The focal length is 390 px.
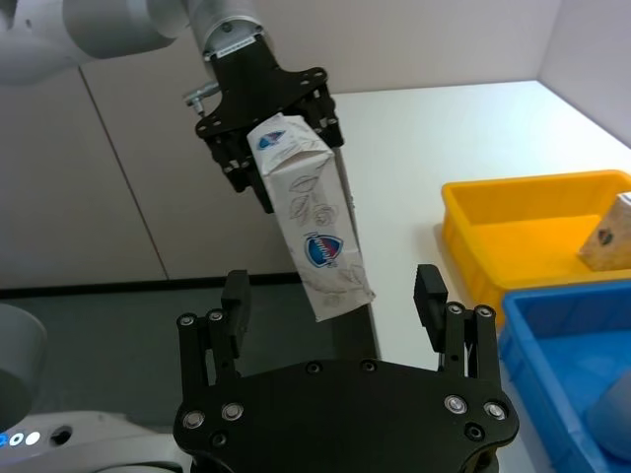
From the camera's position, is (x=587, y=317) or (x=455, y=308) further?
(x=587, y=317)

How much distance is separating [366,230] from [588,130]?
480mm

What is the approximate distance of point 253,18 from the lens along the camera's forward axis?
288 mm

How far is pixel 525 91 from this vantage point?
33.61 inches

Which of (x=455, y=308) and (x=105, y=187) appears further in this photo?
(x=105, y=187)

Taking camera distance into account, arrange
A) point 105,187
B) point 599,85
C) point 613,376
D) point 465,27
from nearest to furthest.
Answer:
point 613,376 < point 599,85 < point 465,27 < point 105,187

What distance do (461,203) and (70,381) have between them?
122.7 cm

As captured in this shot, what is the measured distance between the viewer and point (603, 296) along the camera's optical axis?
0.365 meters

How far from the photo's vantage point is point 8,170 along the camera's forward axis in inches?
40.73

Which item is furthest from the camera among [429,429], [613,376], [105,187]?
[105,187]

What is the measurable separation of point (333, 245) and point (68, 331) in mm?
1432

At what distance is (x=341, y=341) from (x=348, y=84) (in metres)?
0.727

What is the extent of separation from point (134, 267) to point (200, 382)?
51.35 inches

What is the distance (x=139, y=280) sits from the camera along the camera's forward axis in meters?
1.339

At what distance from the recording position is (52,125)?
0.951 m

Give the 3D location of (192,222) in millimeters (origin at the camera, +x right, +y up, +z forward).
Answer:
(-375, 39, 1169)

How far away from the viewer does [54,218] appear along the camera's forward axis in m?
1.148

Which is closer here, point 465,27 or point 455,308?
point 455,308

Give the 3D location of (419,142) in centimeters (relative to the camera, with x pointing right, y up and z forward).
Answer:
(19.5, 17.7, 73.8)

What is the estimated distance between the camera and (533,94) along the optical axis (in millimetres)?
836

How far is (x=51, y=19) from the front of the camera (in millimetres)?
392

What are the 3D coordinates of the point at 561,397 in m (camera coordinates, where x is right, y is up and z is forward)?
(0.184, -0.123, 0.289)

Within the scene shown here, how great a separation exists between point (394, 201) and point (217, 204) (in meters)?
0.666
